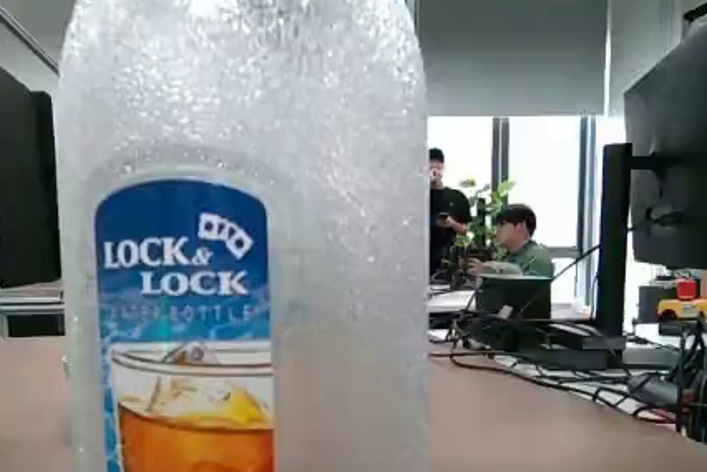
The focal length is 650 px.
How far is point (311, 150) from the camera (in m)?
0.124
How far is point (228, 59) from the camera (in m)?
0.121
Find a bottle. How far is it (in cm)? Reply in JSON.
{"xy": [241, 97], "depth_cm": 12.1}
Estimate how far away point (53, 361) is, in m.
1.056
